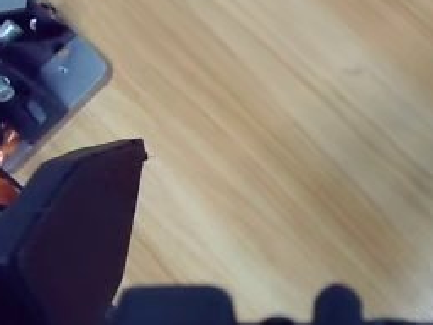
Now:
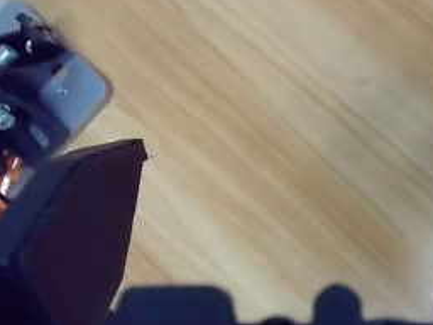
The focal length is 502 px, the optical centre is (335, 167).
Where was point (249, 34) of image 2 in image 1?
[249, 23]
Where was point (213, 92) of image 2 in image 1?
[211, 76]
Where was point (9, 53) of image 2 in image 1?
[13, 28]
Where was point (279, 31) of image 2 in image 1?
[278, 21]
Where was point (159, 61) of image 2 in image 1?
[160, 45]
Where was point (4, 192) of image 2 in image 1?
out of view
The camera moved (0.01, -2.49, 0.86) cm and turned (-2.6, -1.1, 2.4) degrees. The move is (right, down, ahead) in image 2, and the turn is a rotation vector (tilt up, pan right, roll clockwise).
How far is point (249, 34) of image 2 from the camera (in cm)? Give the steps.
Match in image 1: (249, 23)
Lens distortion: small
With the camera's turn undone = (249, 23) rotated by (2.6, 1.1, -2.4) degrees = (251, 2)
Shift in y = 2 − 34 = -32 px
Pixels from centre = 2 − 167 = -165 px
Depth = (focal length × move down − pixels from centre × move ahead) ÷ shift = (502 × (-2.49) − (-165) × 0.86) ÷ (-32) = (-1249.98 − (-141.9)) ÷ (-32) = -1108.08 ÷ (-32) = 34.6 cm
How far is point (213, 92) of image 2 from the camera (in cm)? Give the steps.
Match in image 1: (211, 76)
Lens distortion: small
With the camera's turn undone = (211, 76) rotated by (2.6, 1.1, -2.4) degrees = (216, 58)
Shift in y = 58 − 92 = -34 px
Pixels from centre = 58 − 167 = -109 px
Depth = (focal length × move down − pixels from centre × move ahead) ÷ shift = (502 × (-2.49) − (-109) × 0.86) ÷ (-34) = (-1249.98 − (-93.74)) ÷ (-34) = -1156.24 ÷ (-34) = 34.0 cm
